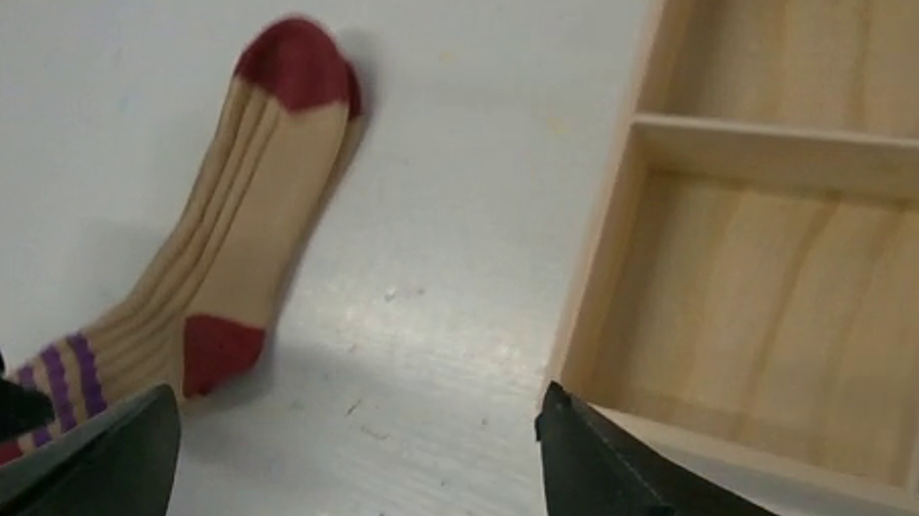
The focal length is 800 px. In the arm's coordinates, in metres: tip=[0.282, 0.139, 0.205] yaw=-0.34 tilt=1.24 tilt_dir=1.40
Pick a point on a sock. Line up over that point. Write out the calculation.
Sock: at (191, 326)
Going straight down, the gripper lands at: (591, 495)
Gap right in the picture ≈ -0.191 m
Gap up in the picture ≈ 0.090 m
Picture right, in the arm's axes = (cos(yaw), sin(yaw)) = (cos(-0.34), sin(-0.34)) = (0.943, -0.333)
Picture up, in the arm's axes = (-sin(yaw), cos(yaw)) = (0.333, 0.943)
Move = gap right * picture right + gap up * picture up = -0.191 * (0.943, -0.333) + 0.090 * (0.333, 0.943) = (-0.150, 0.148) m
Goal = tip + move = (0.282, 0.139) + (-0.150, 0.148) = (0.132, 0.287) m
Distance to move = sqrt((-0.150)^2 + 0.148^2) = 0.211 m
Lined up before the move (within 0.02 m)? 0.211 >= 0.02, so no
